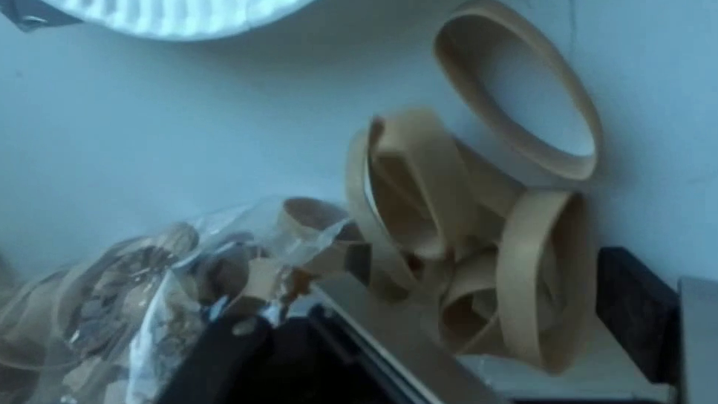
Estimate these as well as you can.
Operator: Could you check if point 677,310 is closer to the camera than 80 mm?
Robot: no
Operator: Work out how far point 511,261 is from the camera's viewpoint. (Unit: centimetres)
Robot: 13.4 cm
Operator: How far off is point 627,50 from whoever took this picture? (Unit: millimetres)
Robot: 129 mm
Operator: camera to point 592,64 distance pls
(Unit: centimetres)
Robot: 13.4 cm
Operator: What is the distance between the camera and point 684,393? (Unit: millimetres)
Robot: 86 mm
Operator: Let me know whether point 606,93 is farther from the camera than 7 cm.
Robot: yes
